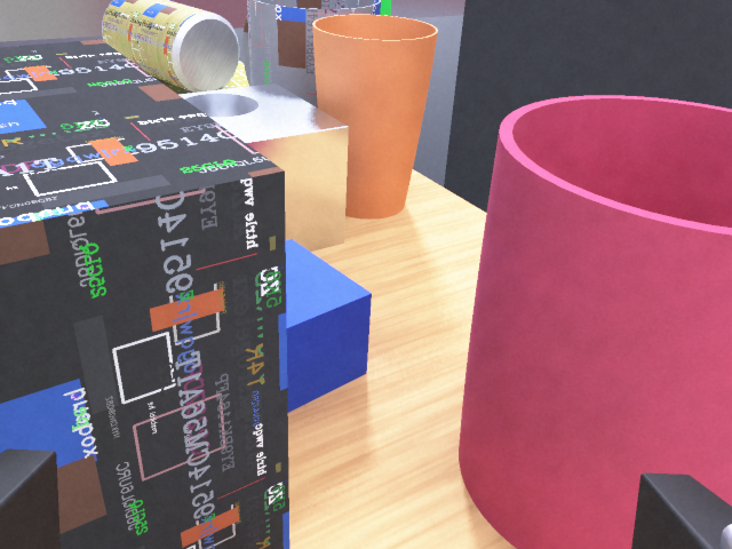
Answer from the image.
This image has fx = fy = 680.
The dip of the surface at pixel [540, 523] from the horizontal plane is 87°.
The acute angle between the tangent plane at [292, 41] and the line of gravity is 1°.
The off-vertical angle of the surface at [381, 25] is 3°.
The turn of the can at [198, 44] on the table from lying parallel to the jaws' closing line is 44°.
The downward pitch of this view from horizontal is 31°.
